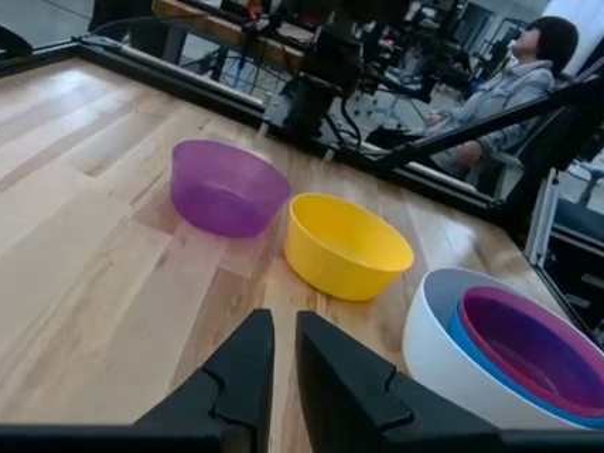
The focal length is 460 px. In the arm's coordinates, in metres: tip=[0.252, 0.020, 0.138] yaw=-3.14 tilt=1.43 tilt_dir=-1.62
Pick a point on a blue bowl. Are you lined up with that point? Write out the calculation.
Blue bowl: pixel (603, 415)
Going straight down, the gripper lands: below the image
Error right in the image: about 0.257 m
Error up in the image: about 0.122 m
Image right, in the arm's axes = (cos(yaw), sin(yaw)) = (cos(-3.14), sin(-3.14)) = (-1.000, -0.002)
Image up, in the arm's axes = (-sin(yaw), cos(yaw)) = (0.002, -1.000)
Move = error right * image right + error up * image up = 0.257 * (-1.000, -0.002) + 0.122 * (0.002, -1.000) = (-0.257, -0.123) m
New position = tip + move = (0.252, 0.020) + (-0.257, -0.123) = (-0.005, -0.103) m
Distance to move = sqrt((-0.257)^2 + (-0.123)^2) = 0.285 m
Lined up (within 0.02 m)? 0.285 >= 0.02, so no
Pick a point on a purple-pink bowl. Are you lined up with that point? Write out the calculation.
Purple-pink bowl: pixel (539, 348)
Going straight down, the gripper lands: below the image
Error right in the image: about 0.279 m
Error up in the image: about 0.213 m
Image right, in the arm's axes = (cos(yaw), sin(yaw)) = (cos(-3.14), sin(-3.14)) = (-1.000, -0.002)
Image up, in the arm's axes = (-sin(yaw), cos(yaw)) = (0.002, -1.000)
Move = error right * image right + error up * image up = 0.279 * (-1.000, -0.002) + 0.213 * (0.002, -1.000) = (-0.279, -0.214) m
New position = tip + move = (0.252, 0.020) + (-0.279, -0.214) = (-0.027, -0.194) m
Distance to move = sqrt((-0.279)^2 + (-0.214)^2) = 0.352 m
Lined up (within 0.02 m)? 0.352 >= 0.02, so no
